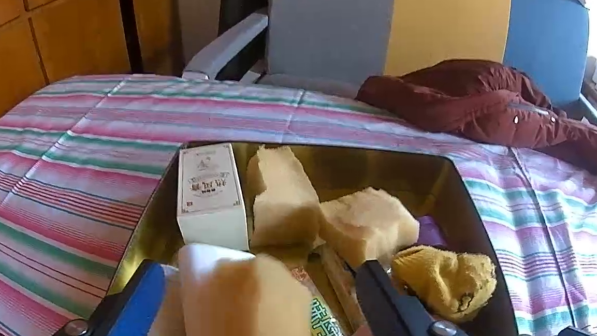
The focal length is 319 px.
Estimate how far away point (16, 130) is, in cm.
44.5
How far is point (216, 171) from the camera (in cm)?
27.1
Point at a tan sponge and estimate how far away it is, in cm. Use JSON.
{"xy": [261, 312], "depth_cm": 14.0}
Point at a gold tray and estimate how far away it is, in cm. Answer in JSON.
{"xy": [465, 200], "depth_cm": 24.4}
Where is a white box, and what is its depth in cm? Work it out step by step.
Location: (210, 192)
Edge pixels: (176, 204), (242, 196)
Span in pixels = √((242 - 176)² + (204 - 196)²) = 66 px
Physical span ≈ 5.2 cm
Depth = focal length · physical span / span in pixels = 319 · 5.2 / 66 = 25.1 cm
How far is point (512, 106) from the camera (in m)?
0.34
